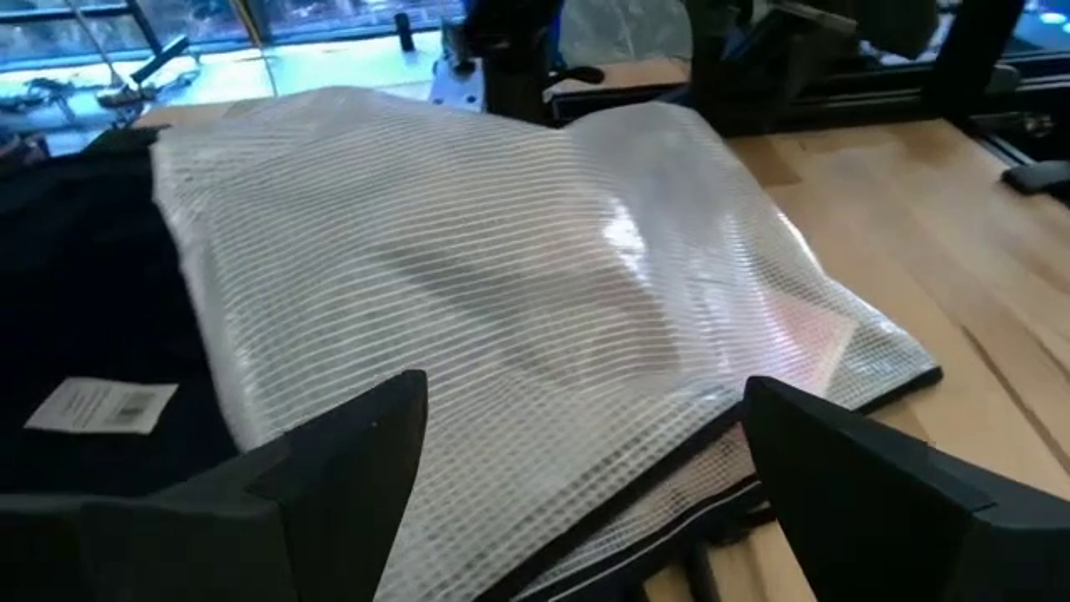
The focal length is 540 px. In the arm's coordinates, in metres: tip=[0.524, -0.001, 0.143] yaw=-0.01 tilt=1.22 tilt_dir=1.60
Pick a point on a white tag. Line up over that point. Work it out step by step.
White tag: at (101, 403)
Going straight down, the gripper lands: below the image
Gap right in the image ≈ -0.262 m
Gap up in the image ≈ 0.115 m
Image right, in the arm's axes = (cos(yaw), sin(yaw)) = (cos(-0.01), sin(-0.01)) = (1.000, -0.010)
Image up, in the arm's axes = (-sin(yaw), cos(yaw)) = (0.010, 1.000)
Move = gap right × image right + gap up × image up = -0.262 × (1.000, -0.010) + 0.115 × (0.010, 1.000) = (-0.261, 0.118) m
Target = tip + move = (0.524, -0.001) + (-0.261, 0.118) = (0.263, 0.117) m
Length of the move = √((-0.261)² + 0.118²) = 0.286 m
Already lined up (within 0.02 m)? 0.286 ≥ 0.02, so no
